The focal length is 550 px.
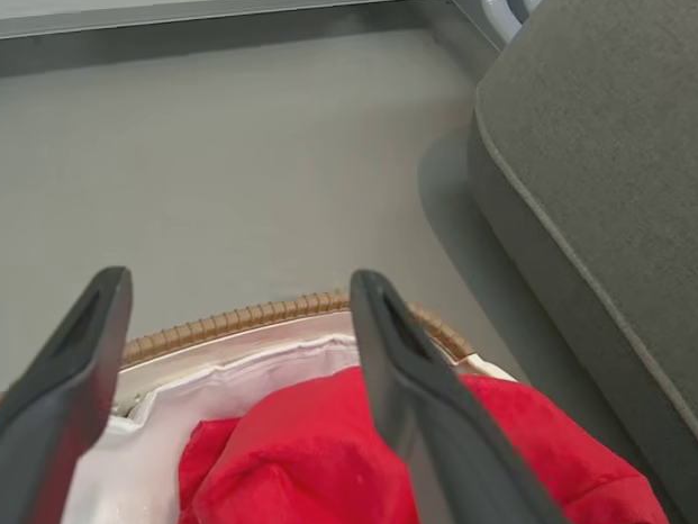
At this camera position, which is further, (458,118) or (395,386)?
(458,118)

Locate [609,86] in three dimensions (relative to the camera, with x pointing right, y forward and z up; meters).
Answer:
(0.162, 0.385, 0.112)

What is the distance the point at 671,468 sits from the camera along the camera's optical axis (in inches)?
16.98

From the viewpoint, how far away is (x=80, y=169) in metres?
0.452

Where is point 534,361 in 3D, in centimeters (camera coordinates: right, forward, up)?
(15.7, 51.9, -8.6)

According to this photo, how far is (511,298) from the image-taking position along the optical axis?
548 millimetres

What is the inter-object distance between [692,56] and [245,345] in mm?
297

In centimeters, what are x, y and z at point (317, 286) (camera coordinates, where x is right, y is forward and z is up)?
(-2.6, 48.0, -2.0)

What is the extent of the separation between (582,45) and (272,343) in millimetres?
284

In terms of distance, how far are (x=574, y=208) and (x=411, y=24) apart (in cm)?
41.4

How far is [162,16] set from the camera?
1.626 feet

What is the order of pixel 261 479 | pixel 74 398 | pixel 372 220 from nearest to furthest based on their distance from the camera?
pixel 74 398
pixel 261 479
pixel 372 220

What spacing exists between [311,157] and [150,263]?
0.205m

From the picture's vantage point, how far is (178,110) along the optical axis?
20.72 inches

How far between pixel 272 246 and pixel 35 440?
423 mm

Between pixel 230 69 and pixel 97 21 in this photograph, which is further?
pixel 230 69

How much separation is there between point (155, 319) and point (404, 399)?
361 millimetres

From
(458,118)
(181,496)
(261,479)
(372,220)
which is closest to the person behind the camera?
(261,479)

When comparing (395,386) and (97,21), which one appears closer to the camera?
(395,386)

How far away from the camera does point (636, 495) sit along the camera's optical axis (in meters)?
0.257

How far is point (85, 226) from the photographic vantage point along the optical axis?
1.402 ft

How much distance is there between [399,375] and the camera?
0.086 m

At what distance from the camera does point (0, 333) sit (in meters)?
0.360
